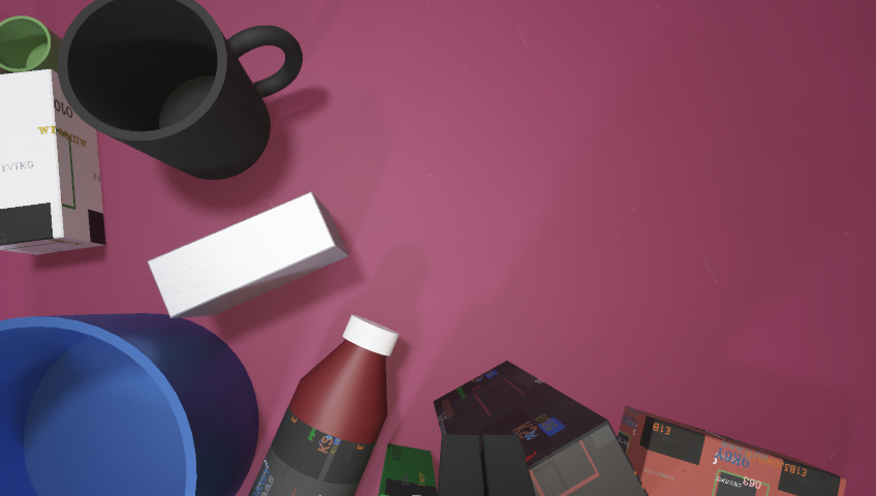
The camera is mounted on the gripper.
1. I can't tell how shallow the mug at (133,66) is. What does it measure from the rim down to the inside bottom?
0.078 m
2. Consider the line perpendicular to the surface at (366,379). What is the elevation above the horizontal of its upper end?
55°
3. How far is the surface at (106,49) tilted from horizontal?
88°
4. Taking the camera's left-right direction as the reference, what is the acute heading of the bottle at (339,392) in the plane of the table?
67°
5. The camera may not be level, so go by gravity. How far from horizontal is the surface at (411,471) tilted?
90°
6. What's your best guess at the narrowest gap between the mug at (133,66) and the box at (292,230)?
0.044 m
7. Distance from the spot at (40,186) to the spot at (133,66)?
0.084 m
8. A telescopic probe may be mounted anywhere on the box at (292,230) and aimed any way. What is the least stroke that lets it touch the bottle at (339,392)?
0.036 m
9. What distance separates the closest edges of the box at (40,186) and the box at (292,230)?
0.057 m
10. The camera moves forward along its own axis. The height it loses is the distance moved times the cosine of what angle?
7°
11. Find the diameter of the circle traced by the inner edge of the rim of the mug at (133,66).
0.069 m
